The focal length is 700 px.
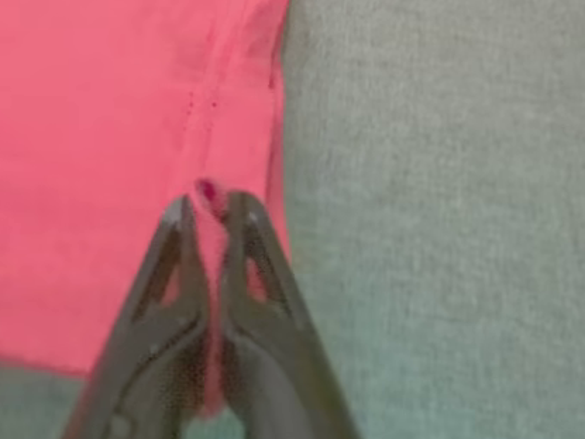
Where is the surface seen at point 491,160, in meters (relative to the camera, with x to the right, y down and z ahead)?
(0.055, -0.017, 0.201)

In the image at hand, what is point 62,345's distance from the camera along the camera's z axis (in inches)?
5.35

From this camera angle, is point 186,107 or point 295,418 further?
point 186,107

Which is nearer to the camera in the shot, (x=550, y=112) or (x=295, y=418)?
(x=295, y=418)

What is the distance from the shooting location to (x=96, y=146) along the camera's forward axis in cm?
16.2

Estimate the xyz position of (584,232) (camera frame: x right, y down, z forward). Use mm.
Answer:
(76, 3, 195)

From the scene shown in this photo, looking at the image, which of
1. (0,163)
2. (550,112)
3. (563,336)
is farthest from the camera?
(550,112)

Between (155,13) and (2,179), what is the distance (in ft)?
0.223

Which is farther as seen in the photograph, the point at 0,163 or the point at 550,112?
the point at 550,112

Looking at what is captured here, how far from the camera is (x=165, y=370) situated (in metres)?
0.076

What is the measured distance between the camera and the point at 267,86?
7.00 inches

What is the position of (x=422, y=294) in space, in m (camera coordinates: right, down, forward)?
(0.031, 0.018, 0.178)

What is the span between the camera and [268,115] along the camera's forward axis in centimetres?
17.0

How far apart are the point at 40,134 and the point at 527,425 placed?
132mm

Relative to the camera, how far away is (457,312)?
17.8 cm

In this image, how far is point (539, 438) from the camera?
0.551ft

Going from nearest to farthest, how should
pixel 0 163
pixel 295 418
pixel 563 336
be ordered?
pixel 295 418 → pixel 0 163 → pixel 563 336

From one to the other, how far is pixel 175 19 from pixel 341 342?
98 mm

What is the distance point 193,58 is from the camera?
0.182 m

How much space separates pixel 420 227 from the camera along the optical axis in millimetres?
187

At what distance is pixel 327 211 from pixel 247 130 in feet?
0.109

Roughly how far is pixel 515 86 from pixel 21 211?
0.149 metres

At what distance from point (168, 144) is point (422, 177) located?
0.071m
